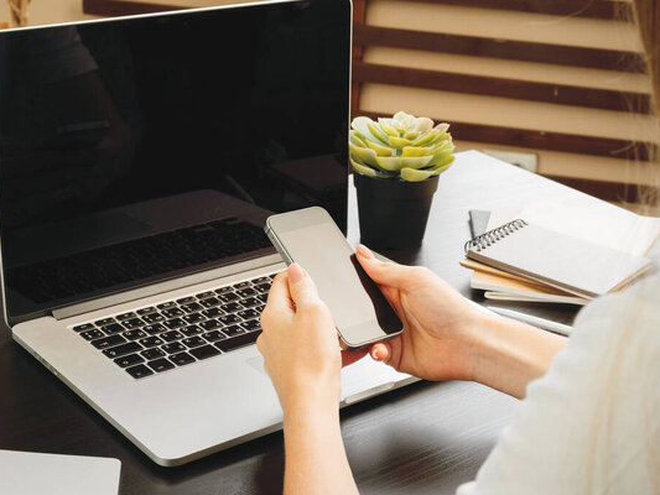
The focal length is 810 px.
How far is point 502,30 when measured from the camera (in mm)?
2600

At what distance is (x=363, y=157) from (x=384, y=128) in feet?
0.17

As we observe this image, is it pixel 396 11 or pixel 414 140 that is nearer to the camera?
pixel 414 140

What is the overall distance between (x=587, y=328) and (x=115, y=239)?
60 centimetres

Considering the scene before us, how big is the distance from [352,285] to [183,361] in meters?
0.20

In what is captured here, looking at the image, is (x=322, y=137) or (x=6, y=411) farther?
(x=322, y=137)

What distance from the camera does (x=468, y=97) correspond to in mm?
2716

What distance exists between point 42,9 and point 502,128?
1704 millimetres

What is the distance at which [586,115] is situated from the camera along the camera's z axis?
2646 millimetres

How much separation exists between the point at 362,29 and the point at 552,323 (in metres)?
1.89

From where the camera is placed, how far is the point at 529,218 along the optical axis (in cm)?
120

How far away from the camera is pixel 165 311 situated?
37.3 inches

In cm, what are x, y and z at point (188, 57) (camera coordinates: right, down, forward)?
(-17, -22, 95)

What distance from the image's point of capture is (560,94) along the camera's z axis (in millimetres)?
2617

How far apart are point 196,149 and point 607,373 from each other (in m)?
0.62

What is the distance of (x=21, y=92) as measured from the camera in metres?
0.84

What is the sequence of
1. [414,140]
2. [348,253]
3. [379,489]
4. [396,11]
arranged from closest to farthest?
[379,489] → [348,253] → [414,140] → [396,11]

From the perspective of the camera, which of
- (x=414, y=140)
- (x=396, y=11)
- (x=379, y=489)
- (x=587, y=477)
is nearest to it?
(x=587, y=477)

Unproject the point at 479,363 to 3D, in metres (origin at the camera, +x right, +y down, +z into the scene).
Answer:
(0.16, 0.12, 0.85)

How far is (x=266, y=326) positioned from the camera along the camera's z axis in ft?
2.64

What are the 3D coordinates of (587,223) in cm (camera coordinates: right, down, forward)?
(38, -4, 120)

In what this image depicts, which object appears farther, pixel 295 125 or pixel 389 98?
pixel 389 98

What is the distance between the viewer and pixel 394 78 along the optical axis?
272cm
